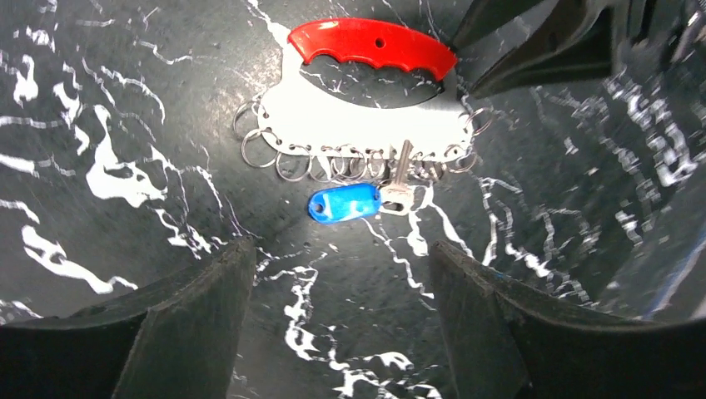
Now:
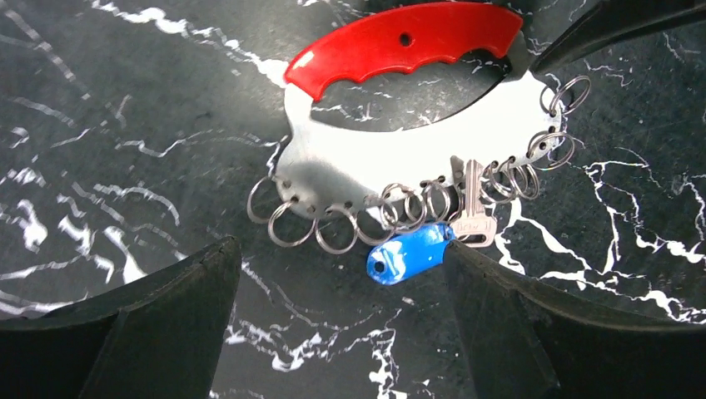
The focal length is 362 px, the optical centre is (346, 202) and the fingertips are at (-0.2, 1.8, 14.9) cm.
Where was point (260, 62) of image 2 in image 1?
[270, 22]
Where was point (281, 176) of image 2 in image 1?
[263, 108]
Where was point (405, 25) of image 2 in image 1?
[381, 33]
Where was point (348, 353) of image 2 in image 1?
[273, 282]
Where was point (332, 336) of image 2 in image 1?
[263, 262]
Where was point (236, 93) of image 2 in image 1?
[245, 38]
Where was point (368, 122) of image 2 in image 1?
[337, 94]
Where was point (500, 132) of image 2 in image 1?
[428, 132]
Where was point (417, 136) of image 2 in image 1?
[370, 114]
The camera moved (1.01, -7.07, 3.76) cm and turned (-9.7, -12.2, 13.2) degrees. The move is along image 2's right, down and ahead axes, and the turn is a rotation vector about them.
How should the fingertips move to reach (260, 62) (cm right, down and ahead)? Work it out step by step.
Same point in image 1: (270, 22)
Lens distortion: small
Corrected for the turn = (270, 22) rotated by (9.7, 12.2, -13.2) degrees = (295, -38)
Shift in y = -38 - 62 = -100 px
Pixels from centre = -38 - 202 = -240 px
Depth = (focal length · move down - pixels from centre · move ahead) / shift = (362 · (-7.07) - (-240) · 3.76) / (-100) = (-2559.34 - (-902.4)) / (-100) = -1656.94 / (-100) = 16.6 cm
Right of the camera = (x - centre x) · depth / focal length = (260 - 346) · 16.6 / 362 = -3.9 cm
Down from the camera = (y - centre y) · depth / focal length = (62 - 202) · 16.6 / 362 = -6.4 cm
Offset = (right, down, depth) - fingertips = (-3.9, -6.4, 16.6) - (-0.2, 1.8, 14.9) = (-3.7, -8.2, 1.7) cm
Between the fingers? no
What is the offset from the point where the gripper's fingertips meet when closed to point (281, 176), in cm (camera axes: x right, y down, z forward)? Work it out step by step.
Same point in image 1: (263, 108)
Lens distortion: small
Corrected for the turn = (263, 108) rotated by (9.7, 12.2, -13.2) degrees = (312, 57)
Shift in y = 57 - 176 = -119 px
Pixels from centre = 57 - 202 = -145 px
Depth = (focal length · move down - pixels from centre · move ahead) / shift = (362 · (-7.07) - (-145) · 3.76) / (-119) = (-2559.34 - (-545.2)) / (-119) = -2014.14 / (-119) = 16.9 cm
Right of the camera = (x - centre x) · depth / focal length = (281 - 346) · 16.9 / 362 = -3.0 cm
Down from the camera = (y - centre y) · depth / focal length = (176 - 202) · 16.9 / 362 = -1.2 cm
Offset = (right, down, depth) - fingertips = (-3.0, -1.2, 16.9) - (-0.2, 1.8, 14.9) = (-2.8, -3.0, 2.0) cm
Between the fingers? no
